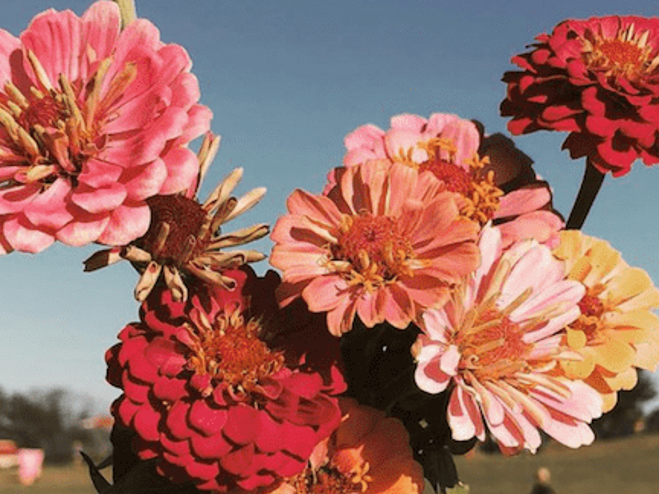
### need width of the red zinnia at pixel (226, 384)
Give it in meters. Round it. Tell me briefly.
Around 0.07 m, I'd say.

### How far is the bouquet of zinnias from where the picture was taken (meters)? Round it. Tell me briefly.
Somewhere near 0.43 m.

### What distance is the red zinnia at pixel (226, 384) from the camera at (meters)? Round it. Tell me briefly.
Somewhere near 0.41 m.

